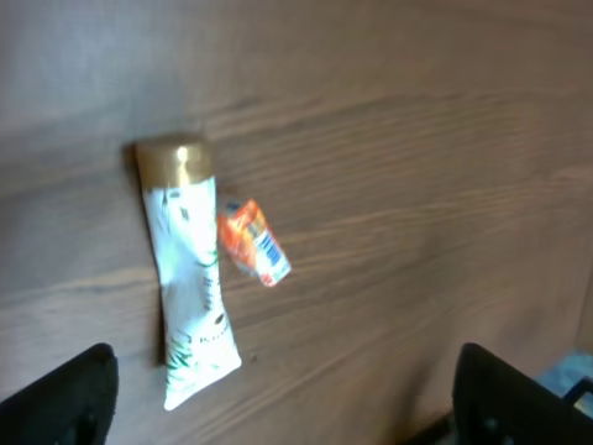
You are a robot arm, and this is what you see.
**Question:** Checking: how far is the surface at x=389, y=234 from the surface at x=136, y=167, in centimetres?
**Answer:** 28.7 cm

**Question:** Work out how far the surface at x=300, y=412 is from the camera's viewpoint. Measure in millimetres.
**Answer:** 451 mm

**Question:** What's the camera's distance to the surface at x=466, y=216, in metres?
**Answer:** 0.538 m

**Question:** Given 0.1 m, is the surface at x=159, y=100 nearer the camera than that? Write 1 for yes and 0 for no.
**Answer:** 0

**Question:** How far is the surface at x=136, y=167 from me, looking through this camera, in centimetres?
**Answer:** 28.4 cm

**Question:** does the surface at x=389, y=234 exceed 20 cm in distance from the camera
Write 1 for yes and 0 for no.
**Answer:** 1

